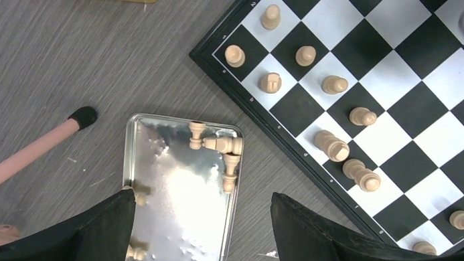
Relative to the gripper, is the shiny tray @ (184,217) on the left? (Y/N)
Y
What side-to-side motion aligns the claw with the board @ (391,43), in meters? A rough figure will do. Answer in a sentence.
I'd say 0.16 meters right.
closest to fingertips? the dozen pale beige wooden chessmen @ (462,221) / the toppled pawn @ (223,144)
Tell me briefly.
Looks like the toppled pawn.
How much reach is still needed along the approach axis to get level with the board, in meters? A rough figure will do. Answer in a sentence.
The board is 0.14 meters ahead.
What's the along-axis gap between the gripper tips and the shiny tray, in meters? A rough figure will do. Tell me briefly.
Approximately 0.08 meters.
